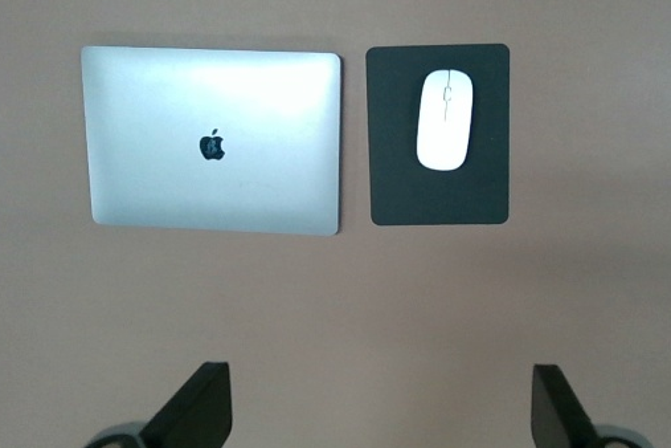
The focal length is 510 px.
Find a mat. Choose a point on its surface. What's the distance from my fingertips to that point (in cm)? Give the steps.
Where the fingertips would meet: at (380, 390), depth ~ 16.4 cm
Mat: at (397, 191), depth ~ 61.2 cm
Forward = object depth - fingertip depth = 61.2 - 16.4 = 44.8 cm
Right of the fingertips ~ -0.8 cm
Down from the fingertips ~ -6.8 cm
Straight-line distance = sqrt(forward**2 + right**2 + down**2) = sqrt(44.8**2 + (-0.8)**2 + (-6.8)**2) = 45.3 cm
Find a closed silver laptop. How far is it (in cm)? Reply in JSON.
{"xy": [211, 138], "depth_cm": 60.2}
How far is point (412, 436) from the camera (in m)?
0.664
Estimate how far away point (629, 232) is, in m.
0.612
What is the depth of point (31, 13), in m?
0.592
